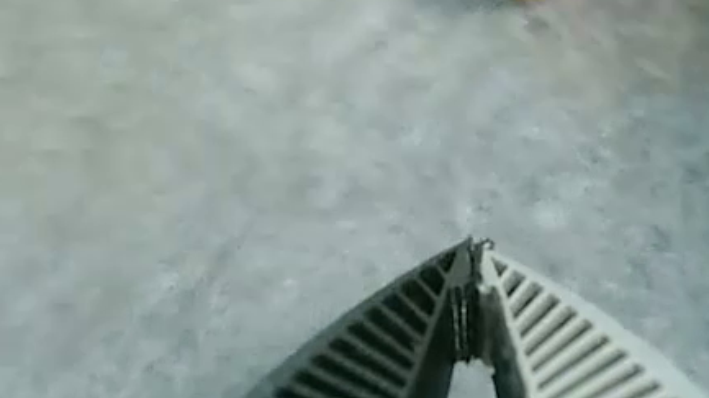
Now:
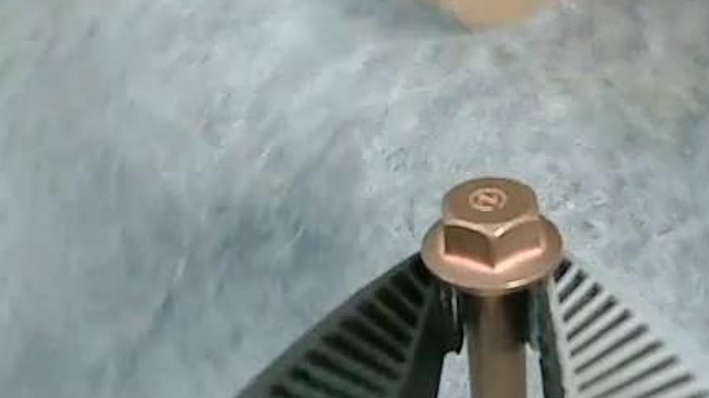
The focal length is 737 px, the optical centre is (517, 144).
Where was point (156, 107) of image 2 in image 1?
[265, 85]
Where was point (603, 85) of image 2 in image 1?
[622, 44]
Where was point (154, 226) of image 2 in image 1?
[244, 178]
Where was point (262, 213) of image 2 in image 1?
[330, 163]
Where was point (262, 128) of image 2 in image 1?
[342, 96]
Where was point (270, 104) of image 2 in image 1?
[352, 77]
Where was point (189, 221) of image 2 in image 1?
[271, 173]
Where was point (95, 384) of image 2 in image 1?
[165, 316]
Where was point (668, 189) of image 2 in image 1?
[677, 125]
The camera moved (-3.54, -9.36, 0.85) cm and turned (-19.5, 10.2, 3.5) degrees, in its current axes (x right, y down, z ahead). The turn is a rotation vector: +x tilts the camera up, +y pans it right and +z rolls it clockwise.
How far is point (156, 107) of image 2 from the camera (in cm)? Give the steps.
In image 1: (265, 85)
Lens distortion: small
With the camera's turn undone = (265, 85) rotated by (19.5, -10.2, -3.5) degrees = (61, -180)
Disparity in y = -180 - 107 = -287 px
Pixels from centre = -180 - 144 = -324 px
Depth = (focal length * move down - pixels from centre * move ahead) / disparity = (737 * (-9.36) - (-324) * 0.85) / (-287) = (-6898.32 - (-275.4)) / (-287) = -6622.92 / (-287) = 23.1 cm
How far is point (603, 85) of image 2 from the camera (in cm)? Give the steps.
In image 1: (622, 44)
Lens distortion: small
With the camera's turn undone = (622, 44) rotated by (19.5, -10.2, -3.5) degrees = (478, -236)
Disparity in y = -236 - 85 = -321 px
Pixels from centre = -236 - 144 = -380 px
Depth = (focal length * move down - pixels from centre * move ahead) / disparity = (737 * (-9.36) - (-380) * 0.85) / (-321) = (-6898.32 - (-323)) / (-321) = -6575.32 / (-321) = 20.5 cm
